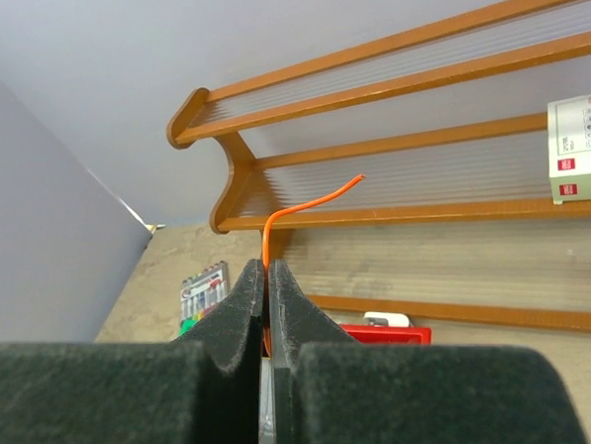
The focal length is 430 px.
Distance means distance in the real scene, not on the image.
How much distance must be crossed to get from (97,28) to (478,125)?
1.834 ft

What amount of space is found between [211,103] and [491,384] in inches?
24.30

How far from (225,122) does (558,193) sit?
360 mm

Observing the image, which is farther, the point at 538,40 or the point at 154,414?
the point at 538,40

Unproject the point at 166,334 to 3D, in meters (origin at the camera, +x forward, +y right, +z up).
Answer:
(0.761, -0.232, -0.202)

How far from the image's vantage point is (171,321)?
2.550ft

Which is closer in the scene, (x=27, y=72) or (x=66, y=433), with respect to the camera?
(x=66, y=433)

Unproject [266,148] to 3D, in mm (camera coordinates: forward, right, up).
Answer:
(711, -48, 122)

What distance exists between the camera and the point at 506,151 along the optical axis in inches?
20.74

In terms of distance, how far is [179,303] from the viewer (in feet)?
2.631

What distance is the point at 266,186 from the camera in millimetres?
708

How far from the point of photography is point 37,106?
2.669 ft

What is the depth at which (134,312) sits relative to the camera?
849mm

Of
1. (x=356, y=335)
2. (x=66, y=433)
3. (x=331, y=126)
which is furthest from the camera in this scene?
(x=331, y=126)

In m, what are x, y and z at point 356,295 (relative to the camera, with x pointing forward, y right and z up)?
(0.630, 0.088, -0.107)

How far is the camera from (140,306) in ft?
2.799

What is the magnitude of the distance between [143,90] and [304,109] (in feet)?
1.247

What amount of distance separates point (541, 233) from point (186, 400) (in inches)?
24.49

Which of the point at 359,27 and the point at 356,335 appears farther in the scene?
the point at 359,27

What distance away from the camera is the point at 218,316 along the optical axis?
9.3cm

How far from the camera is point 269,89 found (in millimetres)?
561

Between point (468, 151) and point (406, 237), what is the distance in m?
0.167

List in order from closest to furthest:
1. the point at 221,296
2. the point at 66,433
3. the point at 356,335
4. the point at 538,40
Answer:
the point at 66,433 → the point at 538,40 → the point at 356,335 → the point at 221,296
